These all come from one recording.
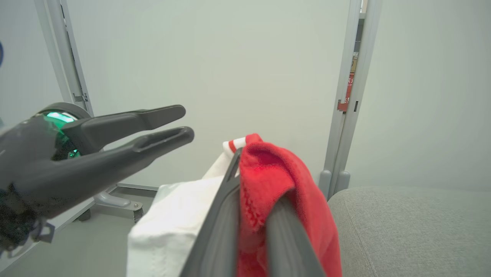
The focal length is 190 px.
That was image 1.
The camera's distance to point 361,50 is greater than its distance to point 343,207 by sixteen centimetres.
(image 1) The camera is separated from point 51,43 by fifty-eight centimetres.
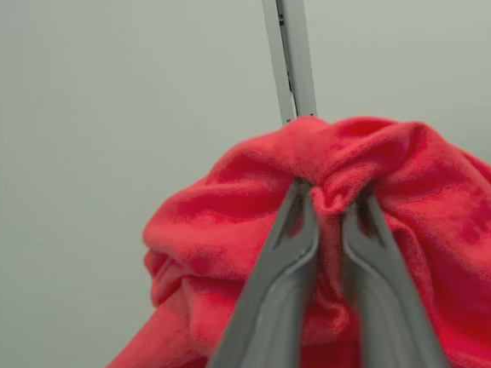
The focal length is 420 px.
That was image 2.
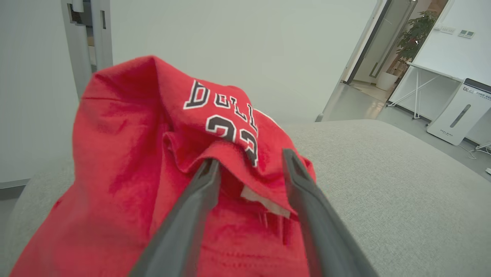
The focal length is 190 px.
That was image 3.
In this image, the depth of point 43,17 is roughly thirty-four centimetres.
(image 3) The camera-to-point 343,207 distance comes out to twenty-seven centimetres.
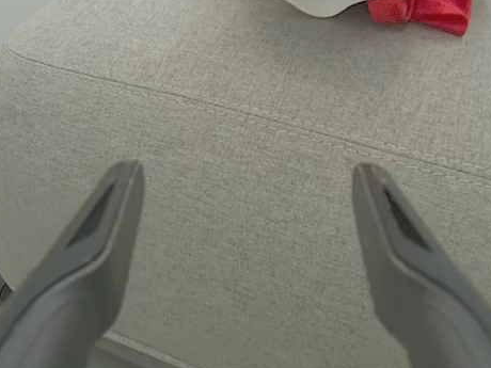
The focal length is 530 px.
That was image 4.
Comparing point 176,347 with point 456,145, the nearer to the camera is point 456,145.
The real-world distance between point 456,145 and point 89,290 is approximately twenty-five centimetres.
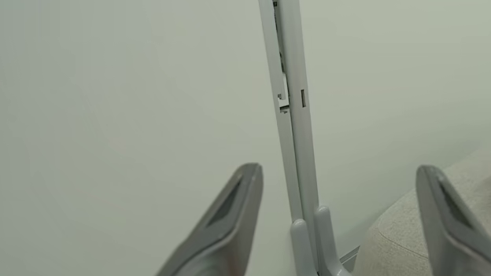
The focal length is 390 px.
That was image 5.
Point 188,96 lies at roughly sixty-four centimetres from the camera.
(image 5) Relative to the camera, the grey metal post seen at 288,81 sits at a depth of seventy-four centimetres.
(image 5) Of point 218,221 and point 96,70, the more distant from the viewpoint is point 96,70.
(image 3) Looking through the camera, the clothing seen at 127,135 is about twelve centimetres away.
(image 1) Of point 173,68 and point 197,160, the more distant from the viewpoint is point 197,160.
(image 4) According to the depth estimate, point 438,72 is thirty-one centimetres from the camera.
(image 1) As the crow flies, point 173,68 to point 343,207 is sixty-seven centimetres.
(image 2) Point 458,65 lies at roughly one hundred centimetres from the camera.
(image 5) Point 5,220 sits fifty-four centimetres from the camera.
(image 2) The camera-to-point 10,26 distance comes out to fifty-three centimetres.
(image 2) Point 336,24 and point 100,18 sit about forty-three centimetres from each other.
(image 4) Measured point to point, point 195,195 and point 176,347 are fourteen centimetres apart.
